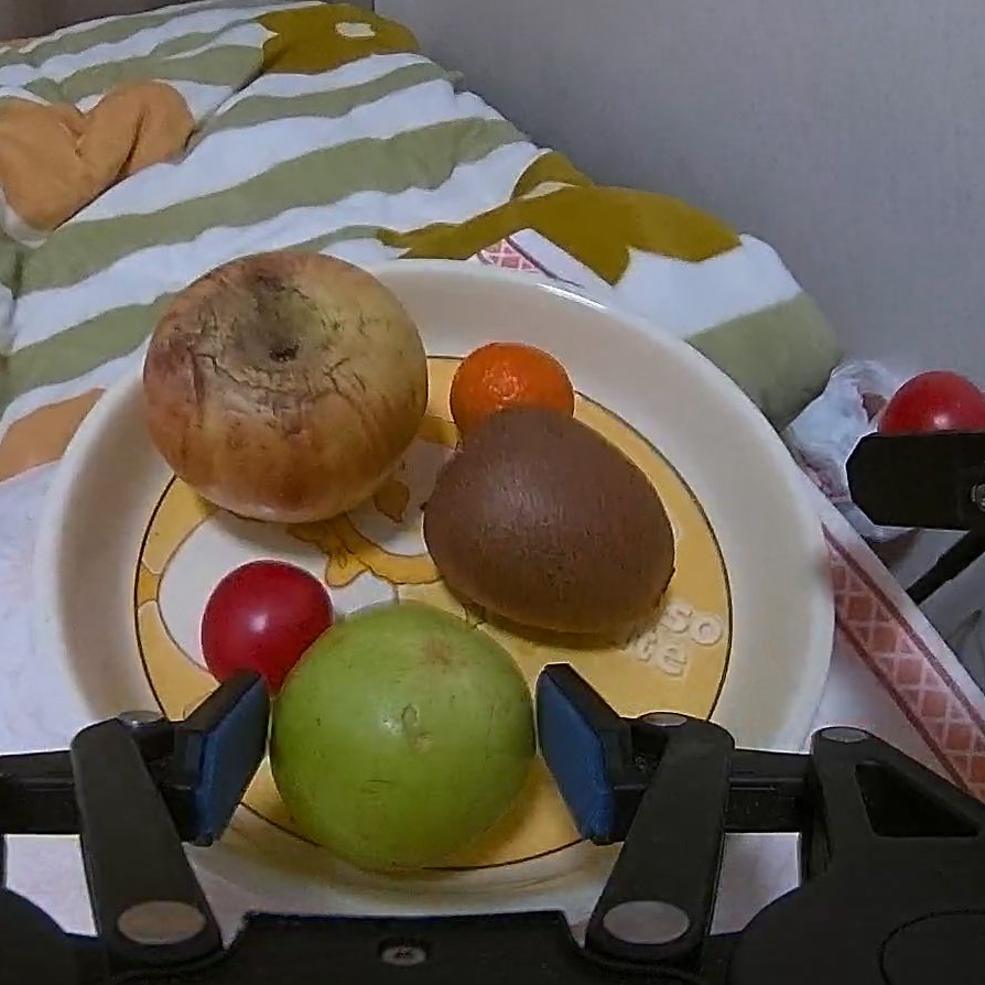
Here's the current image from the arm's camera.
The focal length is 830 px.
Q1. Please work out how wide the kiwi @ (x=550, y=530) is.
A1. Roughly 6.2 centimetres.

Q2. Tell me if the green fruit @ (x=403, y=724) would slide into a 3 centimetres opening without touching the sides.
A2. No.

Q3. how far apart the green fruit @ (x=403, y=724) and the small orange @ (x=501, y=376)
A3. Roughly 11.7 centimetres.

Q4. Between the small orange @ (x=501, y=376) and the kiwi @ (x=550, y=530), which is nearer the lens?
A4. The kiwi.

